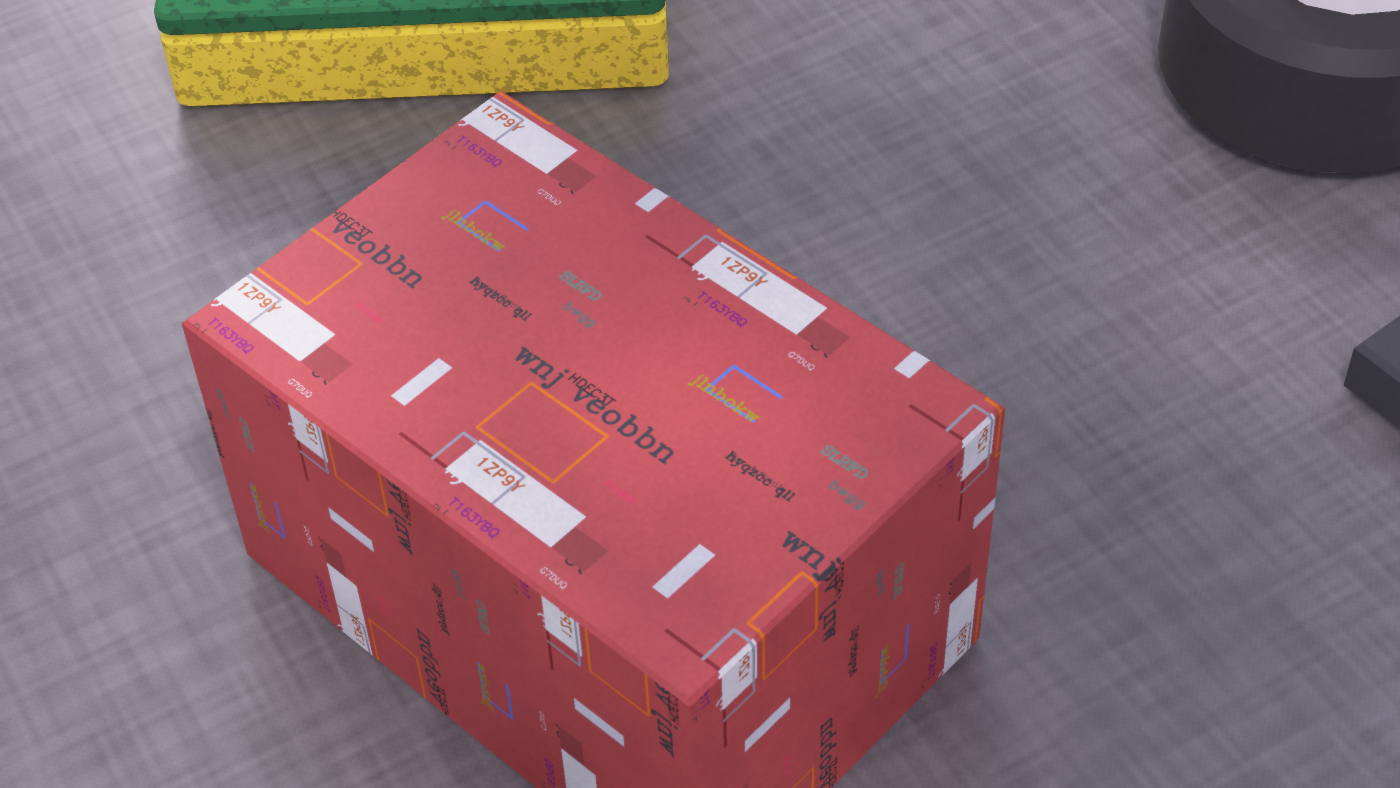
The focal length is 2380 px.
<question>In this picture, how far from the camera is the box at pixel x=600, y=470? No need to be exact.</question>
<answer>~38 centimeters</answer>
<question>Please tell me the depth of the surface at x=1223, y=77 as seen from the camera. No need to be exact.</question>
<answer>~50 centimeters</answer>
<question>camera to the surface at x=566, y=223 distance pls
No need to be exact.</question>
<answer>~41 centimeters</answer>
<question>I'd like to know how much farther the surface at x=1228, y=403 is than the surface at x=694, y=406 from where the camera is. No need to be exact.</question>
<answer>~8 centimeters</answer>
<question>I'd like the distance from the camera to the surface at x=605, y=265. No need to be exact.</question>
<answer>~41 centimeters</answer>
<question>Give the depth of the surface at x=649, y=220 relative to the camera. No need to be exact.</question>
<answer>~41 centimeters</answer>
